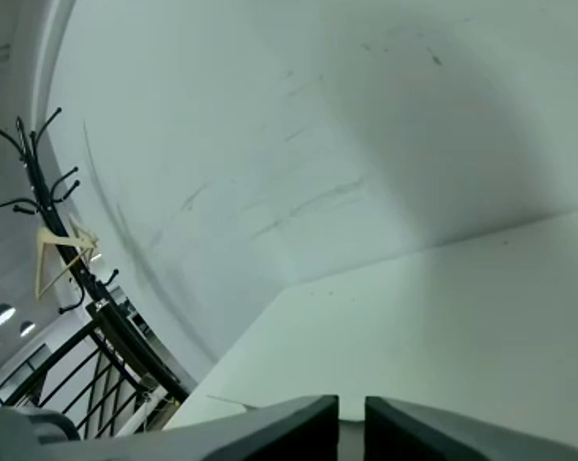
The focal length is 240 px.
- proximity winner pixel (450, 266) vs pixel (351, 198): Pixel (450, 266).
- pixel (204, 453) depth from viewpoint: 4.7 centimetres.
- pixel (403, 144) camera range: 31.7 centimetres.
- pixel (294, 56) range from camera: 35.9 centimetres.
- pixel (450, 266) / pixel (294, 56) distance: 40.0 centimetres.
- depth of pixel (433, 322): 19.8 centimetres.
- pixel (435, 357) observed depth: 16.1 centimetres.
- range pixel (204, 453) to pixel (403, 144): 37.7 centimetres.
